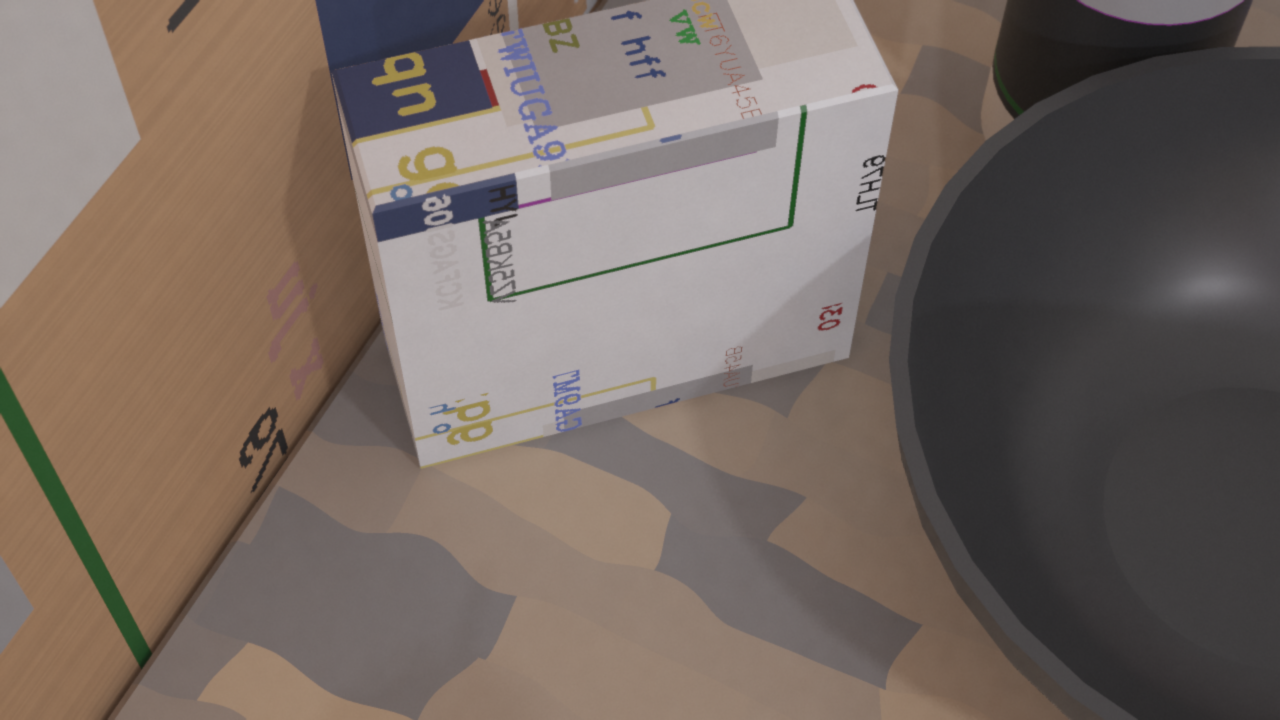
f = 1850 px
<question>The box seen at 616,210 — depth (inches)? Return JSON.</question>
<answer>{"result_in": 11.6}</answer>
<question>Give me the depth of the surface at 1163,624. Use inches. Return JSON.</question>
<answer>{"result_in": 12.7}</answer>
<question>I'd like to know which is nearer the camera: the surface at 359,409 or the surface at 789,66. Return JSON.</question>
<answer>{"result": "surface at 789,66"}</answer>
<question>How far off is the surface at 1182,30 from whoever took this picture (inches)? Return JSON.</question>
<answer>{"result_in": 13.1}</answer>
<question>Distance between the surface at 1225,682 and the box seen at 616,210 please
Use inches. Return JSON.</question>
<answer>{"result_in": 5.2}</answer>
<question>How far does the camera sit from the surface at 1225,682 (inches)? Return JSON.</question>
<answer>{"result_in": 12.4}</answer>
